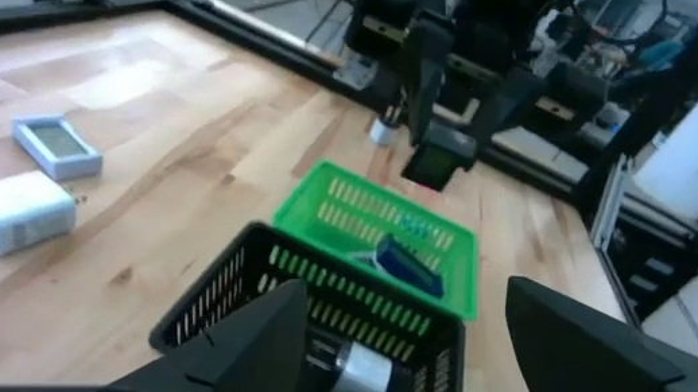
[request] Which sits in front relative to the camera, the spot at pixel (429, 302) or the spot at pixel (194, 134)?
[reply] The spot at pixel (429, 302).
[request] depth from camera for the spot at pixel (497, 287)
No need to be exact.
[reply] About 42 cm.
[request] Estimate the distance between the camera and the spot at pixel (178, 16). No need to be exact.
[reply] About 69 cm.
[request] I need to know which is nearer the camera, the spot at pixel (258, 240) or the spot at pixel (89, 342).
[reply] The spot at pixel (89, 342).
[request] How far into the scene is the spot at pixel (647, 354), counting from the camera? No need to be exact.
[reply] About 6 cm.
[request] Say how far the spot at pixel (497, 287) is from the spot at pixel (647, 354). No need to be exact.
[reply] About 38 cm.
